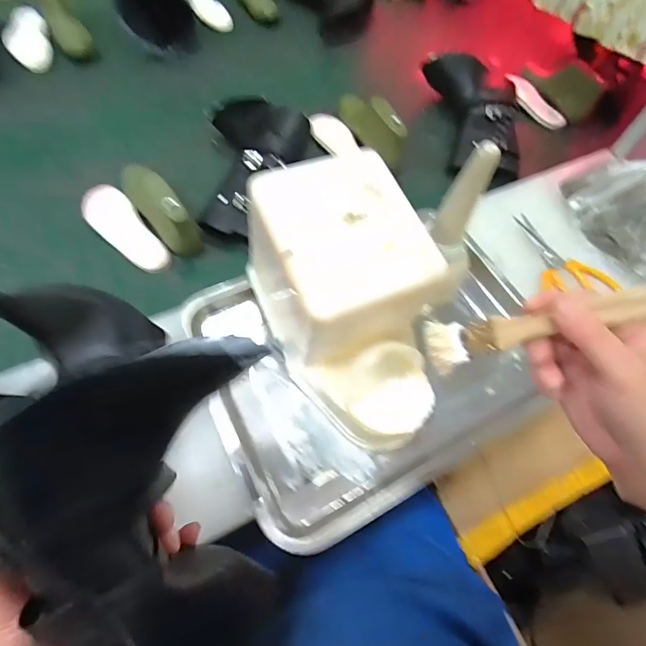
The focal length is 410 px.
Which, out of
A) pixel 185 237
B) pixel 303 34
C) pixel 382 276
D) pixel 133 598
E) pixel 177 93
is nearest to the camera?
pixel 133 598

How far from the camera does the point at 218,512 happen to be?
39.1 cm

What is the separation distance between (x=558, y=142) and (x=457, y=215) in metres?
0.562

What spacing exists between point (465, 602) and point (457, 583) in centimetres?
1.8

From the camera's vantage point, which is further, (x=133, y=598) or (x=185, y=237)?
(x=185, y=237)

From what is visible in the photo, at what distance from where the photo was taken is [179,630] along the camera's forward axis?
210 mm

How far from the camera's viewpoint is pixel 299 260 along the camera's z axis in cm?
32.3

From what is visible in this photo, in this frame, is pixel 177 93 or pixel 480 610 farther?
pixel 177 93

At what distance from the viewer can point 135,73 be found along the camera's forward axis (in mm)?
751

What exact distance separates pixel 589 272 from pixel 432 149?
1.215 feet

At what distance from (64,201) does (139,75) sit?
1.090 feet

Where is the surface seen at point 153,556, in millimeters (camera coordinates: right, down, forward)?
(-81, 111, 193)

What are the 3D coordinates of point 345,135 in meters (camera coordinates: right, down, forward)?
(0.040, -0.333, 0.722)

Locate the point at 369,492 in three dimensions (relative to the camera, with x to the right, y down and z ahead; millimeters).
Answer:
(46, 166, 400)

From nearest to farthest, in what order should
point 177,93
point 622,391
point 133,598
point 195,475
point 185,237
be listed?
1. point 133,598
2. point 622,391
3. point 195,475
4. point 185,237
5. point 177,93

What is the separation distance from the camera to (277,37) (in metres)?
0.851

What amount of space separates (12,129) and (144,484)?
723 mm

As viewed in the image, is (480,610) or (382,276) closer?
(382,276)

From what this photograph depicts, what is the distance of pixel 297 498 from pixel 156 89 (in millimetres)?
727

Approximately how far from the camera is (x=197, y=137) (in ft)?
2.252

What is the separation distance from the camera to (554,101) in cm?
79.9

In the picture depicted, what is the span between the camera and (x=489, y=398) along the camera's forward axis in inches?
18.34

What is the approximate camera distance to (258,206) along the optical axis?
34.4 cm
